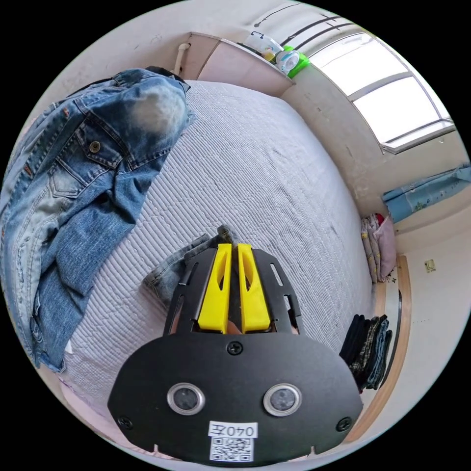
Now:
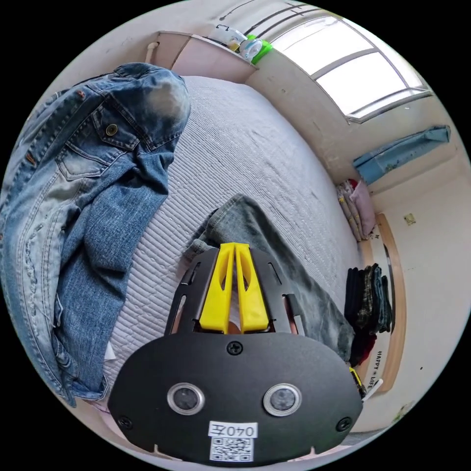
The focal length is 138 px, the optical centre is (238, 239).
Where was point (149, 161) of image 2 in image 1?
[121, 185]
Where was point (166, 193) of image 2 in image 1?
[133, 222]
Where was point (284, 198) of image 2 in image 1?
[293, 233]
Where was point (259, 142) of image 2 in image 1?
[278, 162]
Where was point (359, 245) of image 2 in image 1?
[374, 287]
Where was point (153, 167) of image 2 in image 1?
[124, 193]
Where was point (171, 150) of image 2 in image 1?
[157, 169]
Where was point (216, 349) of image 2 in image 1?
on the gripper
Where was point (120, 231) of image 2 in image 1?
[81, 260]
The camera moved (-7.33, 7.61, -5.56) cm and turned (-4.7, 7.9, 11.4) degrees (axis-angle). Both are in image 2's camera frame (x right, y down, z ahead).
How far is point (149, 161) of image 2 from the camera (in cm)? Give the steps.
Match in image 1: (121, 185)
Lens distortion: too large to triangulate
Depth by eye ~ 18.6 cm
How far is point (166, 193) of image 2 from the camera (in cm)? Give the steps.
Match in image 1: (133, 222)
Lens distortion: too large to triangulate
Depth by eye ~ 21.5 cm
